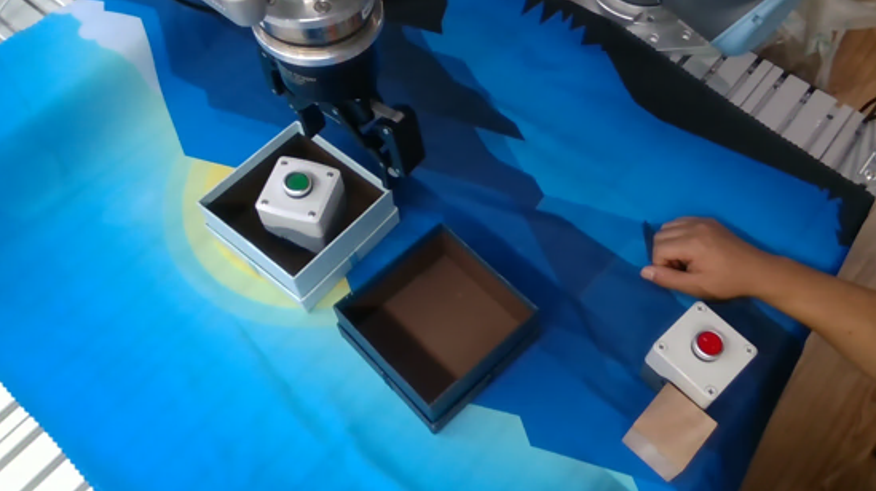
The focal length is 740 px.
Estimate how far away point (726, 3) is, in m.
0.85
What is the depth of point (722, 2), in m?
0.85
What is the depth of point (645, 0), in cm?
97.7
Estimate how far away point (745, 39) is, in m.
0.86
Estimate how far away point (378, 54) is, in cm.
53.3
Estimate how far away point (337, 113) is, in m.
0.55
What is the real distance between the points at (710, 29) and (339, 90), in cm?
54.7
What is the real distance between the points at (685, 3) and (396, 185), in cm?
48.8
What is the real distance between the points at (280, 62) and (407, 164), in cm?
12.2
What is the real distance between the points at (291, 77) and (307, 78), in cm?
1.4
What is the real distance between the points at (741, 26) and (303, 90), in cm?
55.7
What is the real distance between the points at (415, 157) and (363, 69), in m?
0.09
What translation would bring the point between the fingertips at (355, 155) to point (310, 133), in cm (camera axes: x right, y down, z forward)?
-4.0, -2.0, 0.4
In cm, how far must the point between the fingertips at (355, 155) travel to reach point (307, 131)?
4.7
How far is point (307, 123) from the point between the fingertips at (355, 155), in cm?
4.9
